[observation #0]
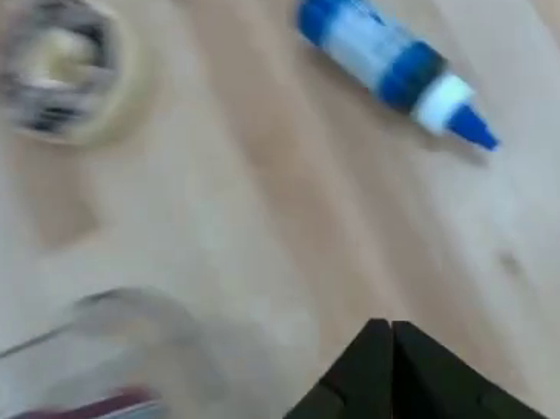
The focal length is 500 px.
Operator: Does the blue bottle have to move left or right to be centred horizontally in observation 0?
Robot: Left
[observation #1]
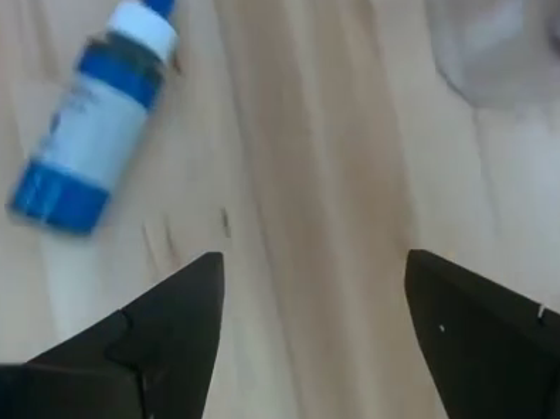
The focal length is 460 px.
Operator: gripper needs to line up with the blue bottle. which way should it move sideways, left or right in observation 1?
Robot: Left
